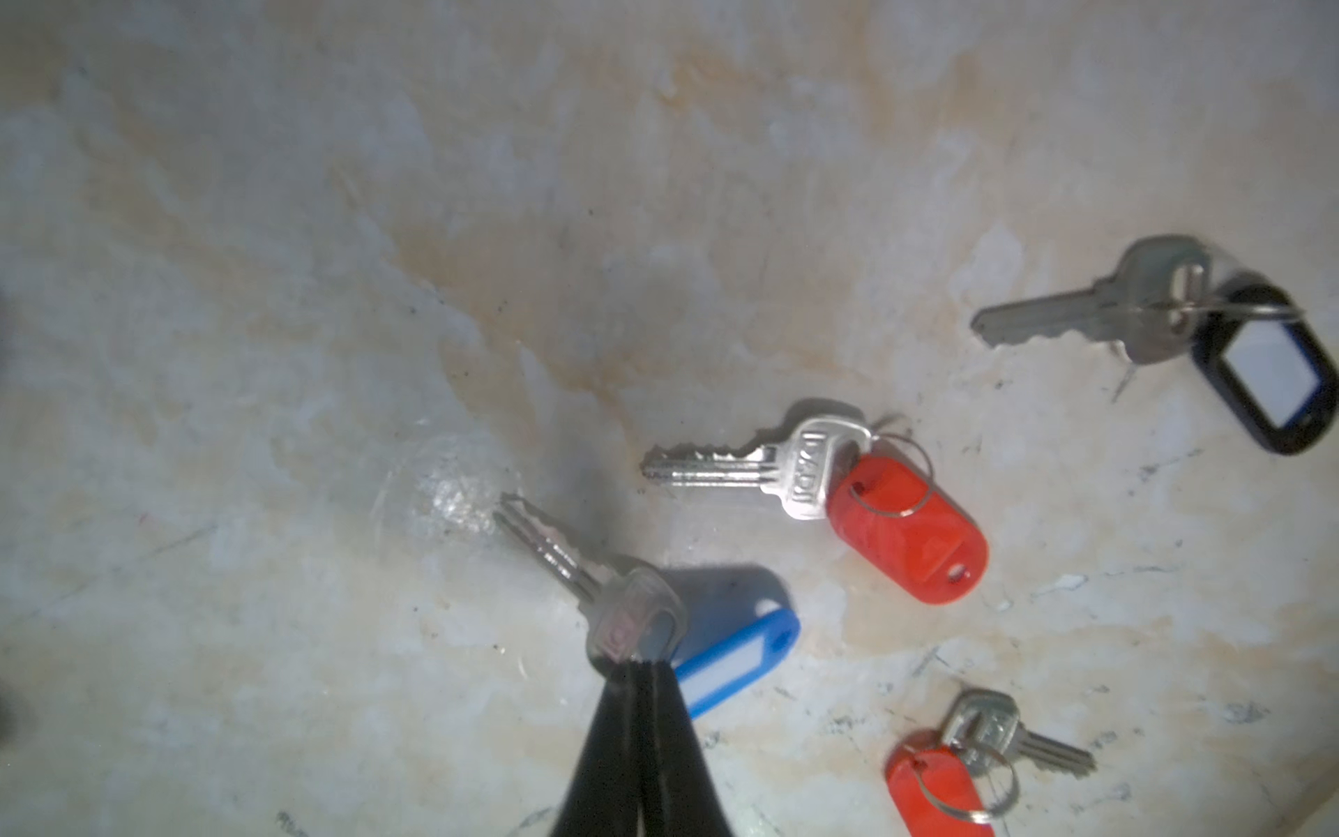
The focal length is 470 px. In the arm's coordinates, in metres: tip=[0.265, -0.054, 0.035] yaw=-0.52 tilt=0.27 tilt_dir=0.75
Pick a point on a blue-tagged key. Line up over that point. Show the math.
Blue-tagged key: pixel (724, 663)
Where the gripper would land: (648, 619)
Error right in the image: about 0.019 m
Error up in the image: about -0.012 m
Image right, in the arm's axes = (cos(yaw), sin(yaw)) = (cos(-0.52), sin(-0.52)) = (0.868, -0.497)
Image up, in the arm's axes = (-sin(yaw), cos(yaw)) = (0.497, 0.868)
Move = error right * image right + error up * image up = 0.019 * (0.868, -0.497) + (-0.012) * (0.497, 0.868) = (0.011, -0.020) m
New position = tip + move = (0.265, -0.054) + (0.011, -0.020) = (0.276, -0.074) m
Length of the move = sqrt(0.011^2 + (-0.020)^2) = 0.023 m
Already lined up (within 0.02 m)? 0.023 >= 0.02, so no
